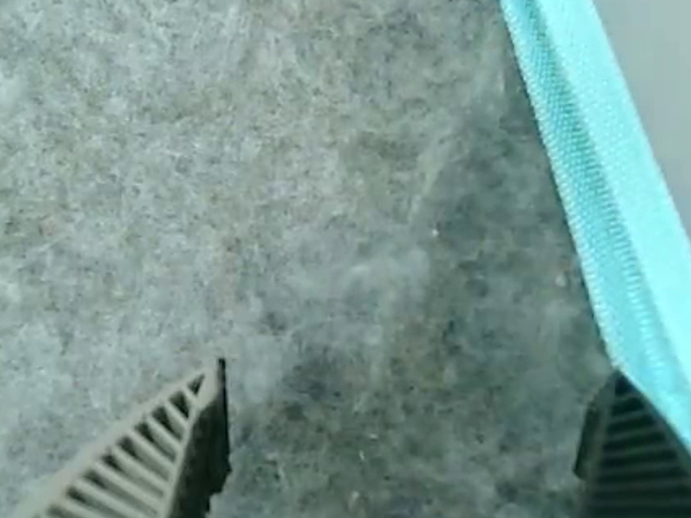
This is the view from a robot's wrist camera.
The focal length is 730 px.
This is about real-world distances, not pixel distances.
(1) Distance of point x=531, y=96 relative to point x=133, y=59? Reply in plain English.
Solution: The direct distance between point x=133, y=59 and point x=531, y=96 works out to 0.093 metres.
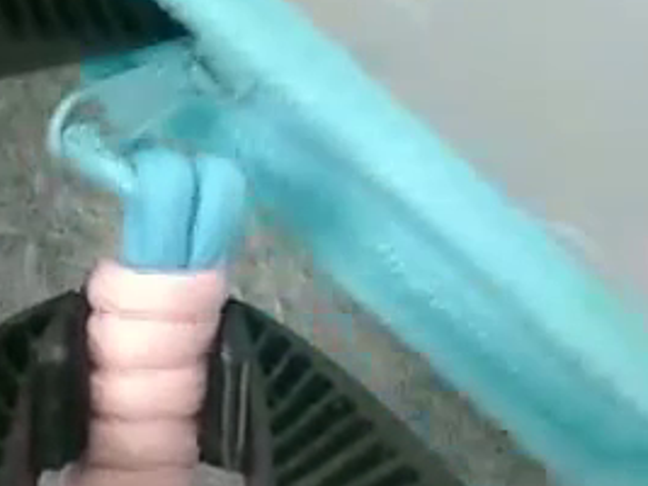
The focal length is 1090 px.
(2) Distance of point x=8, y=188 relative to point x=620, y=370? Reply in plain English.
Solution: The direct distance between point x=620, y=370 and point x=8, y=188 works out to 0.127 metres.
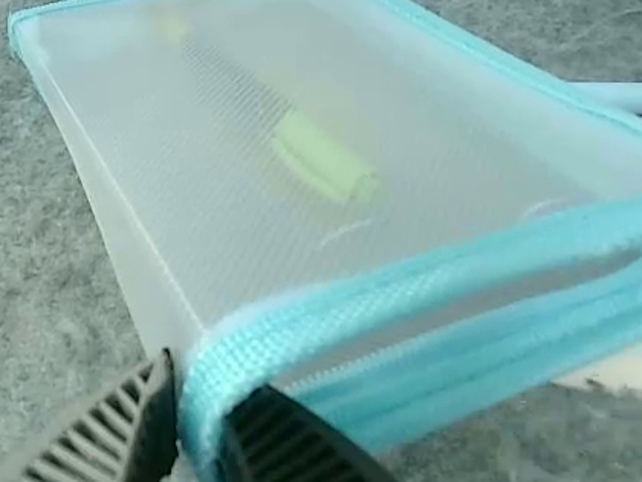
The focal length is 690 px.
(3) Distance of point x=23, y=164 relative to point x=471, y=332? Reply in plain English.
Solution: The direct distance between point x=471, y=332 and point x=23, y=164 works out to 0.174 metres.
